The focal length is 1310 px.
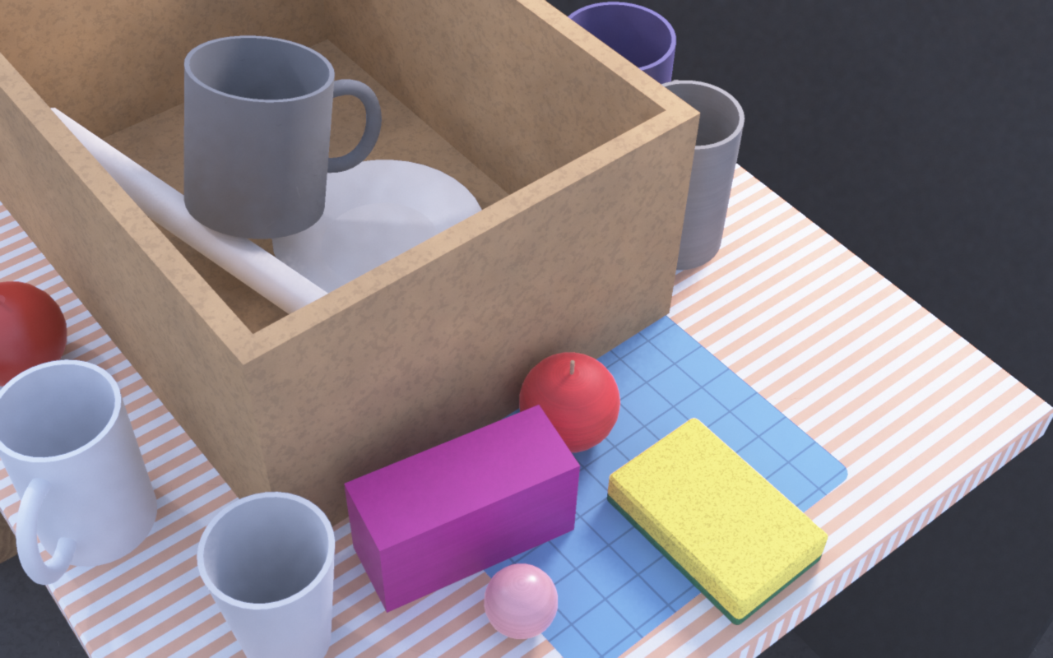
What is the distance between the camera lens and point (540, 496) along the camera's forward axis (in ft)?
2.344

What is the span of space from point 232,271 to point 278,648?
0.266 m

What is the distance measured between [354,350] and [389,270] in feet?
0.149

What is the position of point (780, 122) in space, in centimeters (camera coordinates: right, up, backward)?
(25.2, 20.4, -130.1)

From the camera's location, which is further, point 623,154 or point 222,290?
point 222,290

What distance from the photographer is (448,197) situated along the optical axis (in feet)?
3.019

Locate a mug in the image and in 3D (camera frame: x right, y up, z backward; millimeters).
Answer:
(79, 485), at (-233, -82, -683)

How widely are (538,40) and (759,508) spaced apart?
316 millimetres

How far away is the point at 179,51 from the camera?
0.971 m

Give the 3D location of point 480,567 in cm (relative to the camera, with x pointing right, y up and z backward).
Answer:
(-2.6, -13.4, -73.7)

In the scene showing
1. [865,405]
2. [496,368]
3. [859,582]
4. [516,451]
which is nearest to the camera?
[516,451]

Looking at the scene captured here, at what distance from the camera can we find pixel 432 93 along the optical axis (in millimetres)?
961

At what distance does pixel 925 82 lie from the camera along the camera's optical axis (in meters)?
1.123

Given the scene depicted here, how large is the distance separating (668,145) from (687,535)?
0.220m

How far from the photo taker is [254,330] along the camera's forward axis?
0.852 m

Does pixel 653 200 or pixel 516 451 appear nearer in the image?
pixel 516 451

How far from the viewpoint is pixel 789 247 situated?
3.009ft

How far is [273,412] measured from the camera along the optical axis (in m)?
0.654
